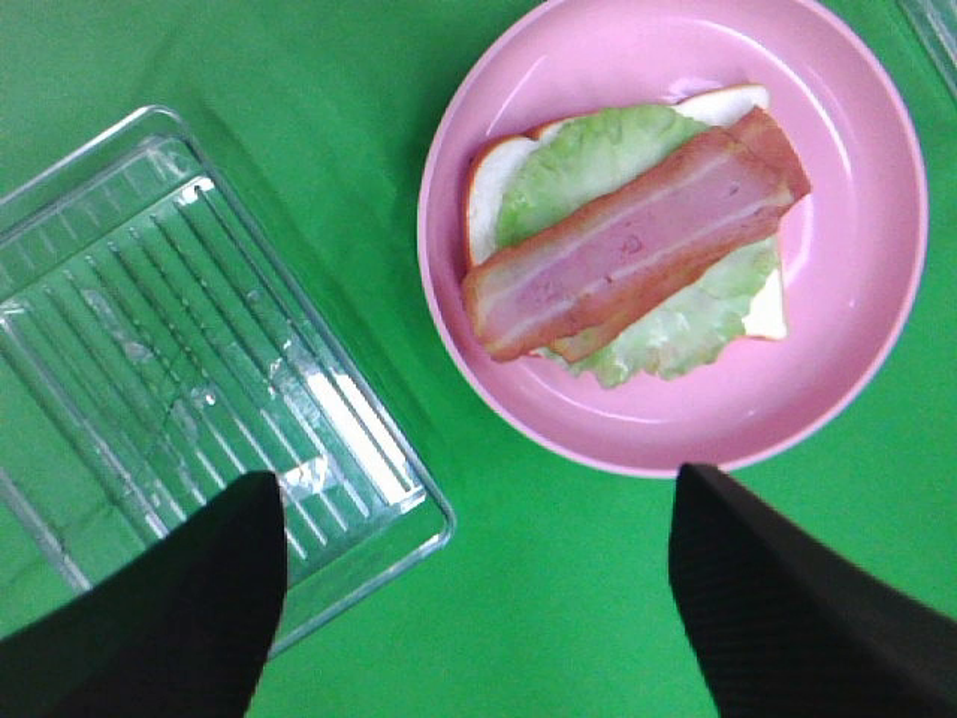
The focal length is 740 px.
Q1. by how far is the plate at x=579, y=56 above or below the gripper axis in the wrist cam image
A1. You need 6.8 centimetres up.

Q2. left or right of the jaws: the plate at x=579, y=56
A2. The plate at x=579, y=56? right.

Q3. How far does the arm still need to advance before the fingertips are even with the plate at x=579, y=56?
A3. About 22.7 centimetres along the axis.

